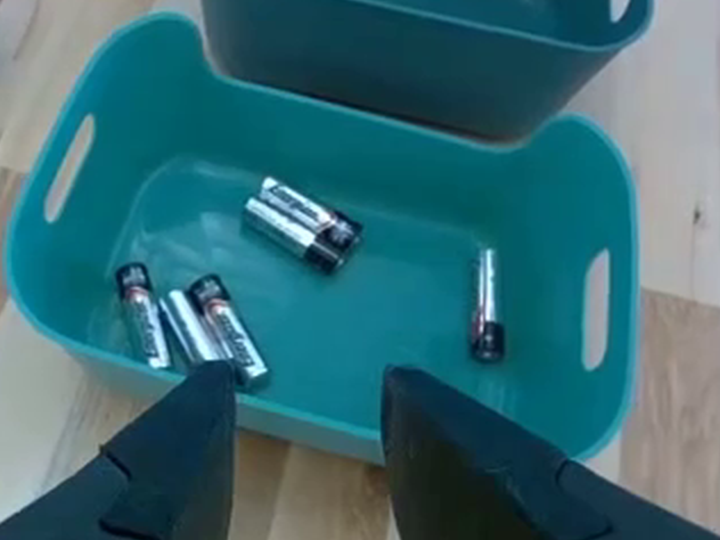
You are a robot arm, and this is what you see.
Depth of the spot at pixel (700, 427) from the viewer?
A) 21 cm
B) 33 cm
B)
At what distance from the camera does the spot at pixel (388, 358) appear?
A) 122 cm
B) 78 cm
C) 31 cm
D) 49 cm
C)
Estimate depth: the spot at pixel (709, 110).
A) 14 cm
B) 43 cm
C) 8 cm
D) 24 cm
B)
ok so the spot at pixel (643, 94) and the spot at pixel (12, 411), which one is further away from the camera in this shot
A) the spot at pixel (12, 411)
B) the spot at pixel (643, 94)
B)
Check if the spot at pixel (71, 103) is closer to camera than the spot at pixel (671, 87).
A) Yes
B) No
A)
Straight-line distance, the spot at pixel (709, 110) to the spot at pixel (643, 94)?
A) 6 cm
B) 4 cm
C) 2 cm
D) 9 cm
B)
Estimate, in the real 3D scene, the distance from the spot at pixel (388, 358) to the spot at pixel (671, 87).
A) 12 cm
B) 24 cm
B)
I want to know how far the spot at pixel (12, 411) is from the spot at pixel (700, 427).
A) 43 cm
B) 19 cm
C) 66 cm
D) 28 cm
D)
